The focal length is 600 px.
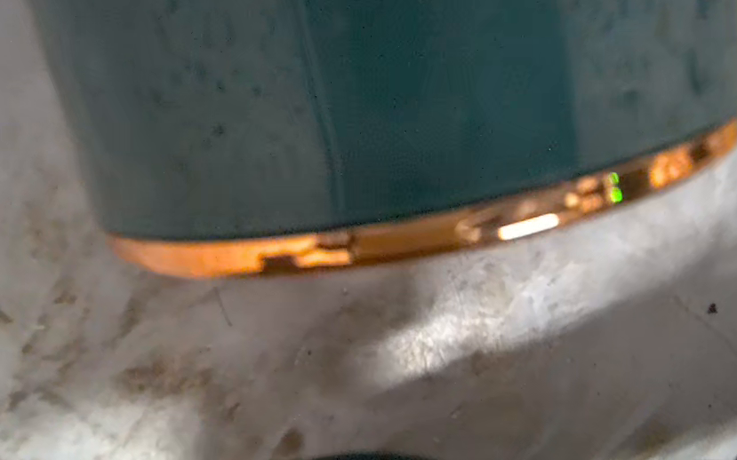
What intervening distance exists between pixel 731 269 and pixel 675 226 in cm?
2.1

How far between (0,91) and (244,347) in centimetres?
6.0

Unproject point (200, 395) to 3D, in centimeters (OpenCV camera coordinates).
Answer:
(-3.4, 3.1, 12.2)

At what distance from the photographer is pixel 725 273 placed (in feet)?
0.474

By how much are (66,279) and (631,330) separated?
0.123m

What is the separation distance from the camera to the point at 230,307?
118mm

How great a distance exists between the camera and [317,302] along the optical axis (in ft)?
0.401

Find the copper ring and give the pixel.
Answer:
(424, 231)

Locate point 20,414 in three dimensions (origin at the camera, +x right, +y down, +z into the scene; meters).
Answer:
(-0.065, 0.032, 0.115)

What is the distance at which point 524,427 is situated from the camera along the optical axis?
14.1cm

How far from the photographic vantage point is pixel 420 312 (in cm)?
12.8

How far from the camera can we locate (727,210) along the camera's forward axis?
0.140 m

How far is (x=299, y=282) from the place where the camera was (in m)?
0.120

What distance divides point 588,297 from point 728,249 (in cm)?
3.9

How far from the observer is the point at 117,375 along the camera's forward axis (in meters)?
0.117
